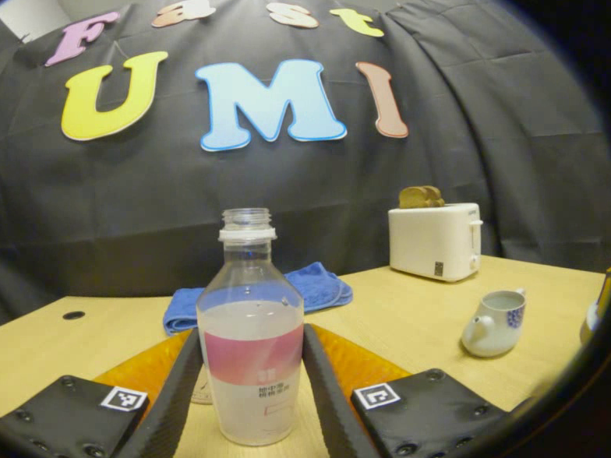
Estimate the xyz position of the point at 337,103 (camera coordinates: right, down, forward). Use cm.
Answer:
(10.9, -39.6, 62.0)

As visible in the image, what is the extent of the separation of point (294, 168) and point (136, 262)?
0.468 meters

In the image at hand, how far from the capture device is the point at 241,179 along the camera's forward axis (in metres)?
0.549

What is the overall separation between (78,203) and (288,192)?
54.8 cm

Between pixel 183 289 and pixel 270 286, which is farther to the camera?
pixel 183 289

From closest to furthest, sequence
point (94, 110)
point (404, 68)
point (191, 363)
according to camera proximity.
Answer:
1. point (191, 363)
2. point (94, 110)
3. point (404, 68)

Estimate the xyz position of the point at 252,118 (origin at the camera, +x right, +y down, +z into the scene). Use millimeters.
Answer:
(-119, -310, 544)

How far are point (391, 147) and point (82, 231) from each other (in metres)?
0.898

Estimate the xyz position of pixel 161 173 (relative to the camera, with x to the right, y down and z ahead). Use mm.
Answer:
(-329, -150, 494)

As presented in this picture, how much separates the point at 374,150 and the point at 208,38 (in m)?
0.638

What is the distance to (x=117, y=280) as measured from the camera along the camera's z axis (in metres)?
0.480

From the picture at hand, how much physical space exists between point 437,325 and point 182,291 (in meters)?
0.490

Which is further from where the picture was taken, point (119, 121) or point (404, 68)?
point (404, 68)

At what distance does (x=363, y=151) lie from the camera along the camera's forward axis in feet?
2.120

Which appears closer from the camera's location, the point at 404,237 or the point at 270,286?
the point at 270,286

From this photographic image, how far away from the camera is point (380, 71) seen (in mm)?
673

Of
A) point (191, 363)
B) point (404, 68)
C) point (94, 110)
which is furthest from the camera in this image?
point (404, 68)

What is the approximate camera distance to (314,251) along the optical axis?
0.618 metres

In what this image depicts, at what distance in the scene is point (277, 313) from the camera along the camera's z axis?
0.371 feet

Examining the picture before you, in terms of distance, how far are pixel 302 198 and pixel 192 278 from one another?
345 mm

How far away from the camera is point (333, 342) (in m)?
0.122

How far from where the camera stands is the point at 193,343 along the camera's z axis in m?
0.113

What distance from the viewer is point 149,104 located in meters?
0.470
